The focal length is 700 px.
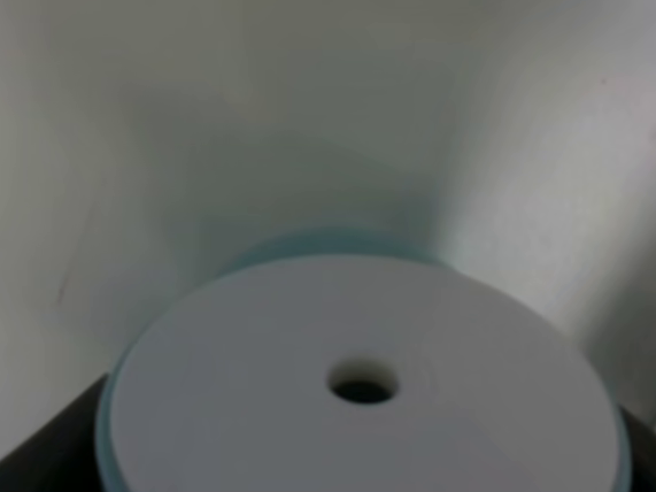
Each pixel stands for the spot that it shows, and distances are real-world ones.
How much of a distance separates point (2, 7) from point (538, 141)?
0.13 meters

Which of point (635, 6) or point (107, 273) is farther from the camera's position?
point (107, 273)

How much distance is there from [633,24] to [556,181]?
0.122 ft

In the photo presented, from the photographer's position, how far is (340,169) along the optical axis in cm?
17.5

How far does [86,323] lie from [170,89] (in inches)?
2.88

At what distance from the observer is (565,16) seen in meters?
0.15

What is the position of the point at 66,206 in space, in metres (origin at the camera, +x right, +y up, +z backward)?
(-0.071, 0.011, -0.190)

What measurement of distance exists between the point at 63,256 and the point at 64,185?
0.068 ft

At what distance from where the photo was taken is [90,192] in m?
0.19

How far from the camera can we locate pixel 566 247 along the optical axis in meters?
0.17

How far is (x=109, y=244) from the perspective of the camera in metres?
0.19

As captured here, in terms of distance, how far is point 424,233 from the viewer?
0.18 m

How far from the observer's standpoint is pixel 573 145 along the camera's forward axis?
164 millimetres

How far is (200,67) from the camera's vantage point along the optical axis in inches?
6.74

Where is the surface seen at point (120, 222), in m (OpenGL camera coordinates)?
(-0.056, 0.006, -0.189)

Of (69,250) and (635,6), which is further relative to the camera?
(69,250)

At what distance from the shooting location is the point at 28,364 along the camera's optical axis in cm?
21.0

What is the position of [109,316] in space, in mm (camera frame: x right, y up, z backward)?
(-62, -20, -199)

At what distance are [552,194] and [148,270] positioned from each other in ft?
0.35

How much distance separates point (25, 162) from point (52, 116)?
16mm
